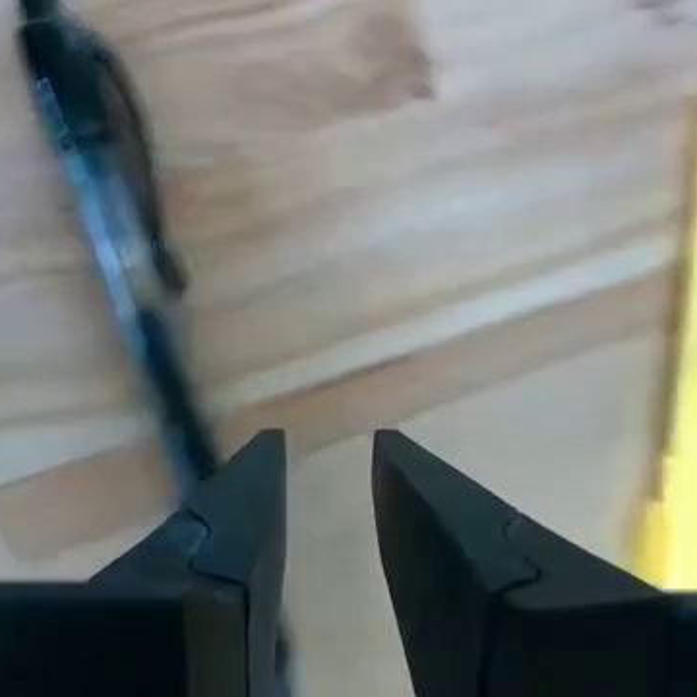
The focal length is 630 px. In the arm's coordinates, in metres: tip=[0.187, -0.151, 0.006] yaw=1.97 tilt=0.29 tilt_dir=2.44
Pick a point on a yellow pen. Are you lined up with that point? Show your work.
Yellow pen: at (682, 533)
Spot straight below the gripper: (319, 442)
Offset right in the picture ≈ 0.077 m
Offset up in the picture ≈ -0.024 m
Picture right, in the arm's axes = (cos(yaw), sin(yaw)) = (cos(1.97), sin(1.97)) = (-0.389, 0.921)
Picture up, in the arm's axes = (-sin(yaw), cos(yaw)) = (-0.921, -0.389)
Move = offset right × picture right + offset up × picture up = 0.077 × (-0.389, 0.921) + (-0.024) × (-0.921, -0.389) = (-0.008, 0.080) m
New position = tip + move = (0.187, -0.151) + (-0.008, 0.080) = (0.179, -0.071) m
Length of the move = √((-0.008)² + 0.080²) = 0.080 m
Lined up (within 0.02 m)? 0.080 ≥ 0.02, so no
